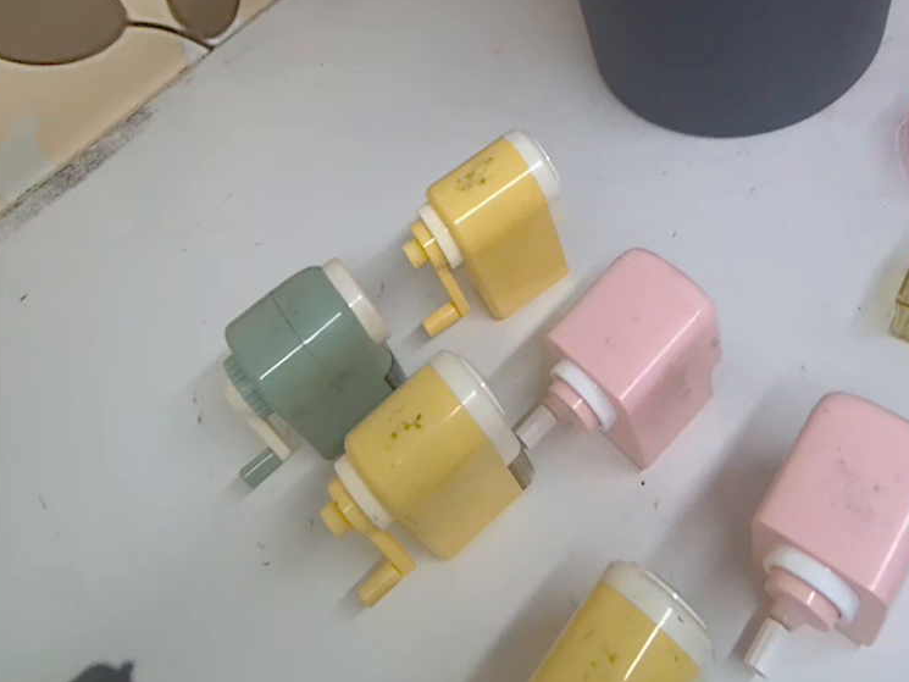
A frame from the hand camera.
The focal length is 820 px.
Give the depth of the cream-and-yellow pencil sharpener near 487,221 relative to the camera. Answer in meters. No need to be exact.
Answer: Roughly 0.41 m from the viewpoint.
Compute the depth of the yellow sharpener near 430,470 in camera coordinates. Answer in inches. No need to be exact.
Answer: Roughly 13 in.
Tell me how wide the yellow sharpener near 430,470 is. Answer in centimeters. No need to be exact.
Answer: That'd be about 8 cm.
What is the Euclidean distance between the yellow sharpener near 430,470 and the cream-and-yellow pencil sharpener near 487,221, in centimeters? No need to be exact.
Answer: About 12 cm, straight-line.
